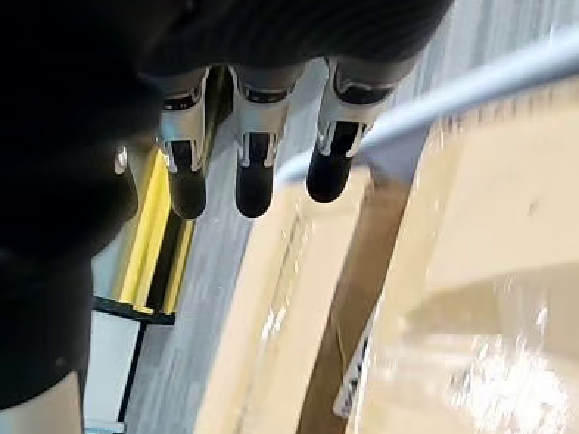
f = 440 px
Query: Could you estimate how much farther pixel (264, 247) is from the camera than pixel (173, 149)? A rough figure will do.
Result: About 11 inches
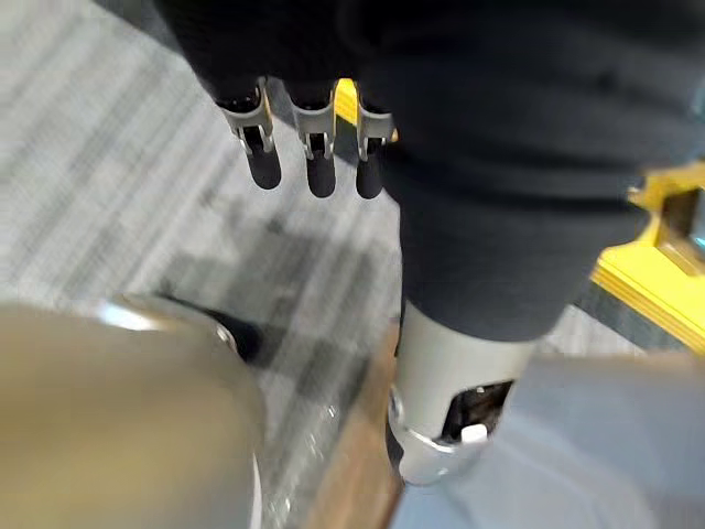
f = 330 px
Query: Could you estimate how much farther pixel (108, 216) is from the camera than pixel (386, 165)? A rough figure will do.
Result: About 16 inches
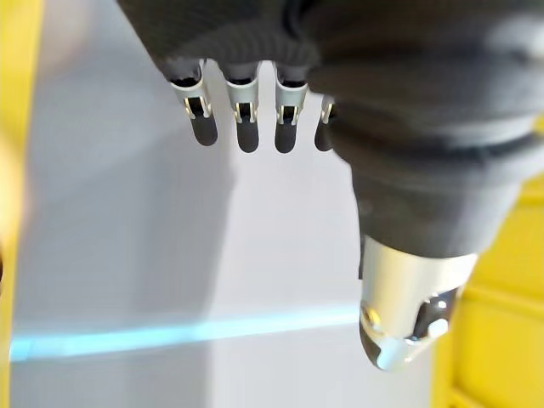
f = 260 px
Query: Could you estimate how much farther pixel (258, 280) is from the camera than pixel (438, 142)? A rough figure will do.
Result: About 21 inches
